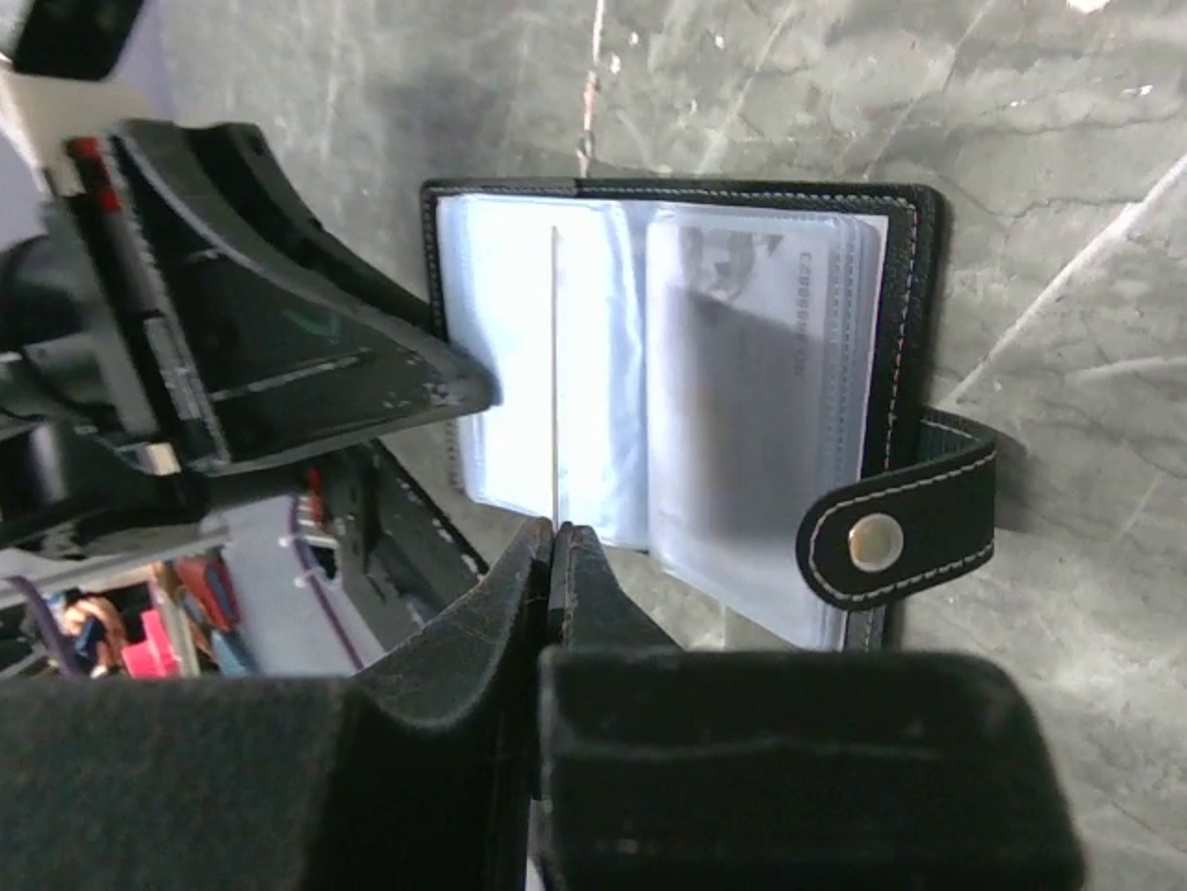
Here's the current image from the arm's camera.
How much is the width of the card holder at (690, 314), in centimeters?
9.9 centimeters
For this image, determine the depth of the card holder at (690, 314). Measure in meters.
0.186 meters
